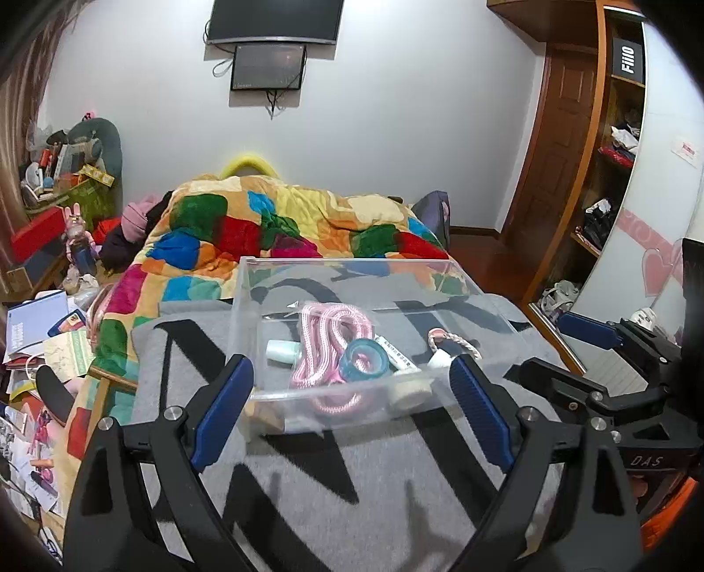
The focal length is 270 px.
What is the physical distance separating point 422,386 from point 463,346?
0.406ft

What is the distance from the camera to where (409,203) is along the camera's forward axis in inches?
76.30

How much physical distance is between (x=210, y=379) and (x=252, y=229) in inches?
21.02

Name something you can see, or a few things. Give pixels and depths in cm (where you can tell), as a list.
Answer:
- clear bin [352, 282]
- grey-black tabletop [352, 505]: 14.9 cm

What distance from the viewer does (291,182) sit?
1604 millimetres

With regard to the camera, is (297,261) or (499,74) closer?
(297,261)

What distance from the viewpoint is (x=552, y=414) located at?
0.725ft

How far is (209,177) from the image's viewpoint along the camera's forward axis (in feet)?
2.633

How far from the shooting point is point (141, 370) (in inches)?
8.05

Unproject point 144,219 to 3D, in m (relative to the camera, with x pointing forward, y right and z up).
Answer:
(0.676, -0.678, 0.214)

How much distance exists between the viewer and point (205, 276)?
545 millimetres

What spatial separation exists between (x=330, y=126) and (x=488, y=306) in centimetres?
155.6

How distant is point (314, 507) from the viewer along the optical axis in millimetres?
145

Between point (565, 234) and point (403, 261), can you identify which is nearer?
point (403, 261)

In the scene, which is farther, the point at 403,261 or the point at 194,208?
the point at 194,208

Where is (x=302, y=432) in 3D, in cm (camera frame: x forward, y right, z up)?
(19.6, -4.1, -12.1)

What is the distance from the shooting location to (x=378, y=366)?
21.6 cm

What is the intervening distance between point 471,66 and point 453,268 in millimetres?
1968
